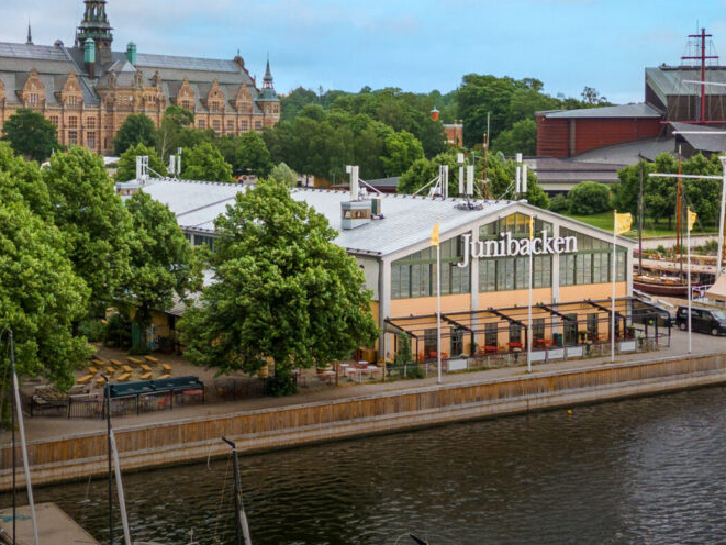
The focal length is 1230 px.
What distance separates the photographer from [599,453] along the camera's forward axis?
174 ft

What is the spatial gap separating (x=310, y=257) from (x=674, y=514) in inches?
802

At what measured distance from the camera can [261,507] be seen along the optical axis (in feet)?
148

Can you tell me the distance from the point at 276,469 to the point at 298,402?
18.0ft

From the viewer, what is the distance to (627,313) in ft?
231

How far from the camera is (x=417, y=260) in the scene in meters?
64.6

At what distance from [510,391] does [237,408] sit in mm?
13821

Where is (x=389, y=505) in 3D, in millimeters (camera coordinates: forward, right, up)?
(45453, 975, -8640)

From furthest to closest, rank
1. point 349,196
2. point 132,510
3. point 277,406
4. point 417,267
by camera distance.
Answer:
point 349,196, point 417,267, point 277,406, point 132,510

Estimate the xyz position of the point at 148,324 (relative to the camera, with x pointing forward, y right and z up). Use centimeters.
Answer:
(6668, -1166, -284)

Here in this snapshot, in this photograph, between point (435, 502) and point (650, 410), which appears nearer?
point (435, 502)

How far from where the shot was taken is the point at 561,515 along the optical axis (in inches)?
1763

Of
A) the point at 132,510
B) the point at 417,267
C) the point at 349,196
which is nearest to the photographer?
the point at 132,510

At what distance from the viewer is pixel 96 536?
4167 cm

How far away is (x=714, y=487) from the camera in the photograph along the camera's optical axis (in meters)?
48.3

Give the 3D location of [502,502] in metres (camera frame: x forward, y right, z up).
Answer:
(46.00, 5.22, -8.61)

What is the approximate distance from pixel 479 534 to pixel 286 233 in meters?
19.5

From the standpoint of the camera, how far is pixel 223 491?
46.2m

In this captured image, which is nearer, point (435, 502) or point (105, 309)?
point (435, 502)

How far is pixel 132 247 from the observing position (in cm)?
6411

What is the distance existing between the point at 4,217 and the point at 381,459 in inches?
736

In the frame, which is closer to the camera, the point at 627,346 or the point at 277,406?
the point at 277,406

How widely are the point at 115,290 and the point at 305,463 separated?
58.9 feet
